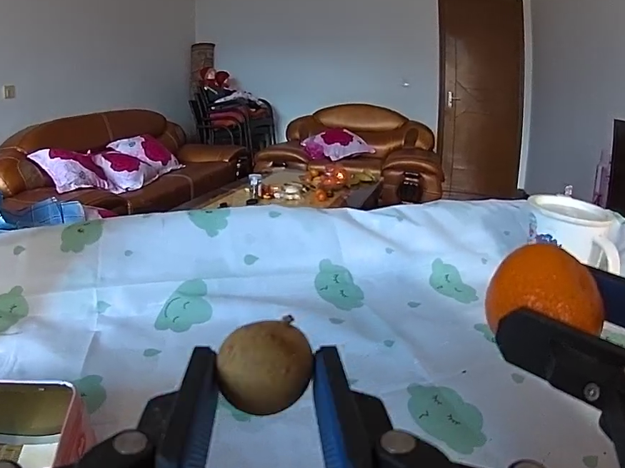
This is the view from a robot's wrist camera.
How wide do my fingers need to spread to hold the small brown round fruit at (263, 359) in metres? 0.025 meters
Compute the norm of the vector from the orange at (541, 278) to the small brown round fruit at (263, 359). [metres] 0.090 meters
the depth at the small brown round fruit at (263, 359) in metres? 0.106 meters
